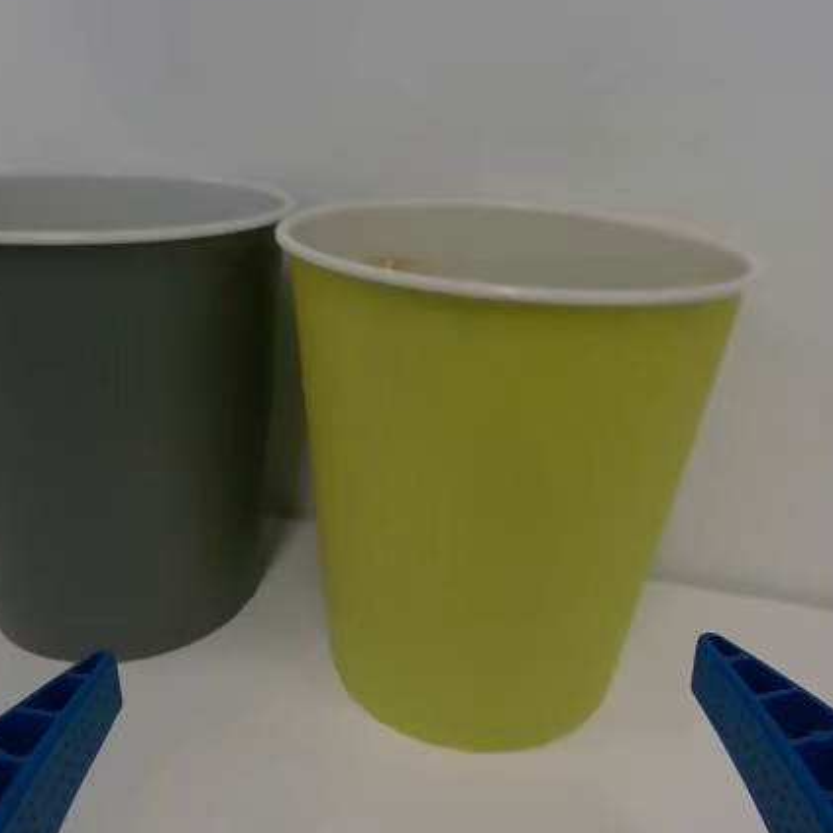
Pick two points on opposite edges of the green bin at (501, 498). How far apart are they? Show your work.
True size ≈ 27.0 cm
Edge pixels: (489, 752), (516, 206)
Size in the image = sqrt((516 - 489)^2 + (752 - 206)^2) = 547 px
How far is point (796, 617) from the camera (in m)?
0.481
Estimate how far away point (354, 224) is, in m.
0.381
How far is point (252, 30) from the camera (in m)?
0.421
